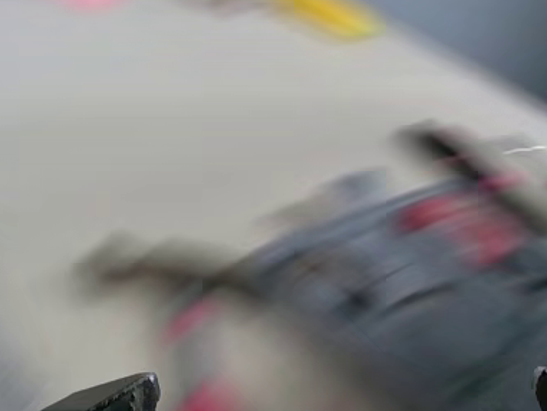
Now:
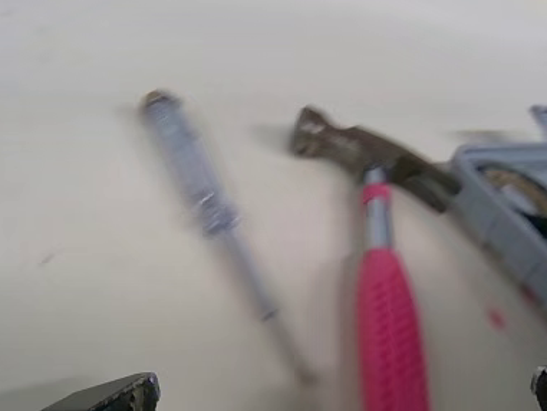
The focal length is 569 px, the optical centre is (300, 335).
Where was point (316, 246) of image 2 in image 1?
hidden
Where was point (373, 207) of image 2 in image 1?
[181, 337]
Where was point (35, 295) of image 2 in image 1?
out of view
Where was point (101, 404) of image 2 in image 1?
on the gripper
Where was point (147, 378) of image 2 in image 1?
on the gripper
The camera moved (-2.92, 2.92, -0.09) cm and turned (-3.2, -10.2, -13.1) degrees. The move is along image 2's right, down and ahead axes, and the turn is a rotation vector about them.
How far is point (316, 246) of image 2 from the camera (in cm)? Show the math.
Match in image 1: hidden, so can't triangulate
Estimated depth ≈ 17.8 cm
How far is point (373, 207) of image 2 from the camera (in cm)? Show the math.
Match in image 1: (181, 337)
Lens distortion: small
Corrected for the turn = (181, 337) rotated by (3.2, 10.2, 13.1) degrees = (289, 291)
Shift in x = 289 − 373 = -84 px
Pixels from centre = 289 − 300 = -11 px
Depth = (focal length × move right − pixels from centre × move ahead) ÷ shift = (569 × (-2.92) − (-11) × (-0.09)) ÷ (-84) = (-1661.48 − 0.99) ÷ (-84) = -1662.47 ÷ (-84) = 19.8 cm
